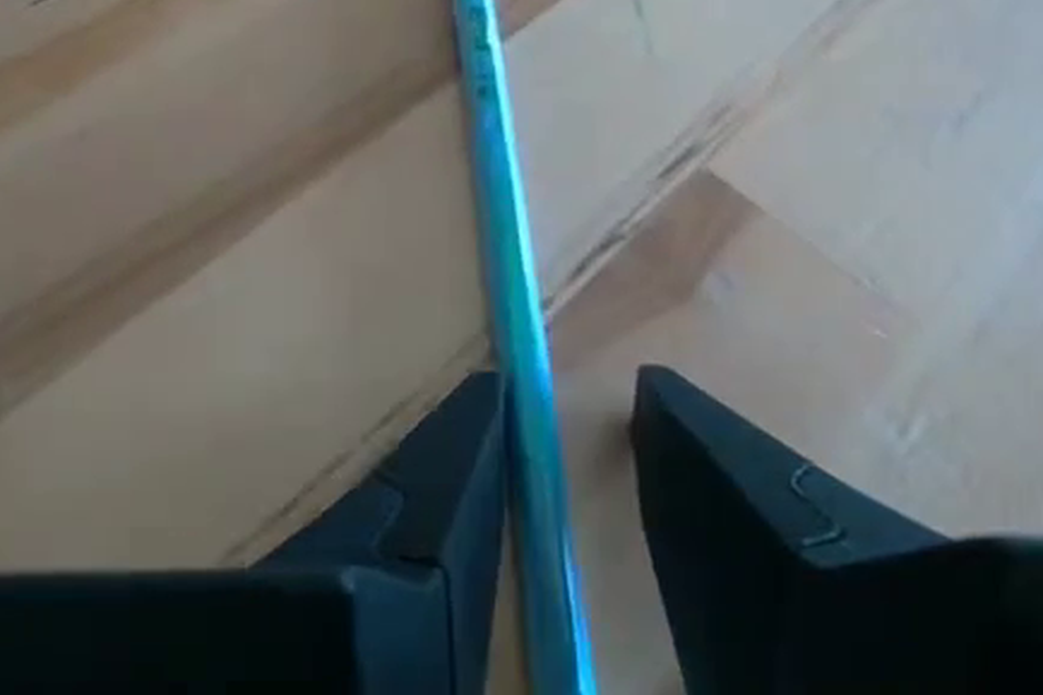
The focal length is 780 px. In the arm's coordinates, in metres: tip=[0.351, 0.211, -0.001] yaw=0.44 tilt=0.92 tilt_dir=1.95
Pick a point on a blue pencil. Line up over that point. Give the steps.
Blue pencil: pixel (496, 147)
Going straight down, the gripper lands at: (567, 409)
Gap right in the picture ≈ -0.010 m
Gap up in the picture ≈ 0.046 m
Picture right, in the arm's axes = (cos(yaw), sin(yaw)) = (cos(0.44), sin(0.44)) = (0.905, 0.426)
Picture up, in the arm's axes = (-sin(yaw), cos(yaw)) = (-0.426, 0.905)
Move = gap right * picture right + gap up * picture up = -0.010 * (0.905, 0.426) + 0.046 * (-0.426, 0.905) = (-0.029, 0.037) m
Target = tip + move = (0.351, 0.211) + (-0.029, 0.037) = (0.322, 0.248) m
Length of the move = sqrt((-0.029)^2 + 0.037^2) = 0.047 m
Lined up before the move (within 0.02 m)? 0.047 >= 0.02, so no
